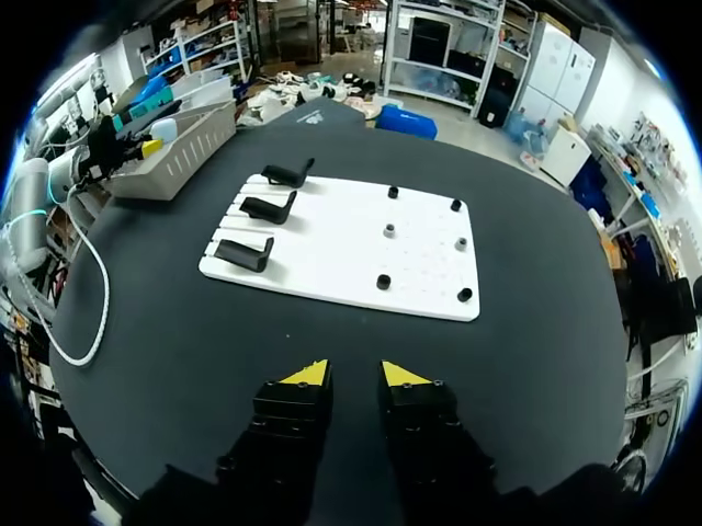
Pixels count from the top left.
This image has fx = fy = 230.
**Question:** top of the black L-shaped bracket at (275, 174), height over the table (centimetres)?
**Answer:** Its top is 3.6 cm up.

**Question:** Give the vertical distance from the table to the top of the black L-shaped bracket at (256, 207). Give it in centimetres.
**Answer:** It reaches 3.6 cm.

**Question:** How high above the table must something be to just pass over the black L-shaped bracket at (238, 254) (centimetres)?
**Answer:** It reaches 3.9 cm.

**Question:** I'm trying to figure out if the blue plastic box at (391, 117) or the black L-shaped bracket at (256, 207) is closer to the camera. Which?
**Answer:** The black L-shaped bracket sits closer.

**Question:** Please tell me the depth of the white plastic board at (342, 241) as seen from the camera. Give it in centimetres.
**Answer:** 23.4 cm from the camera.

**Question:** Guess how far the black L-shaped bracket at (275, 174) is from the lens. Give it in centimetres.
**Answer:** Approximately 25.2 cm.

